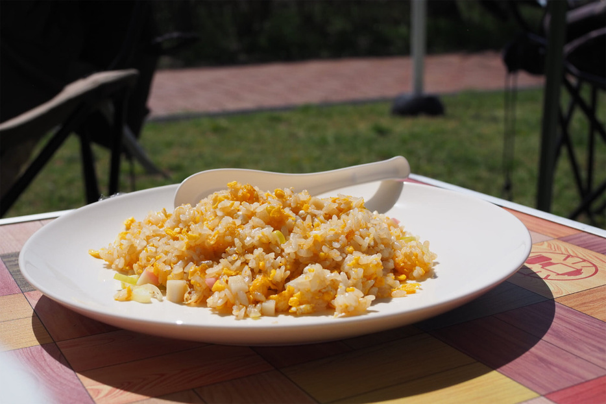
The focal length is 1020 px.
Q1. What is the length of the white spoon at its widest or tallest, whichever is longer? Use cm. Number only.
A1. 13.6

Q2. Check the length of the fried rice. Use cm. Number only.
A2. 16.6

Q3. The fried rice seen at (272,254) and the white spoon seen at (303,181): distance? Use cm. Number only.
A3. 13.6

